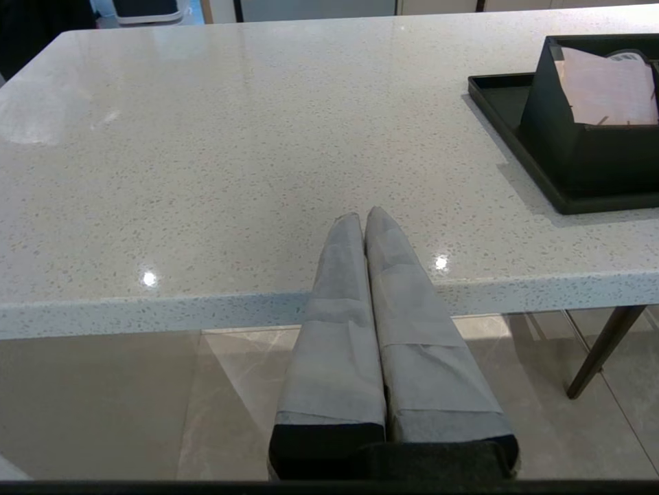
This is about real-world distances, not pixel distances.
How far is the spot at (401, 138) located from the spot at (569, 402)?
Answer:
101.3 cm or so.
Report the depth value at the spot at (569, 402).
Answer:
That's 114.8 cm.
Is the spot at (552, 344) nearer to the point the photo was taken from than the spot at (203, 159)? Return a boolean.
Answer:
false
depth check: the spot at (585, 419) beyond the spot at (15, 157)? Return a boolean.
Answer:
true
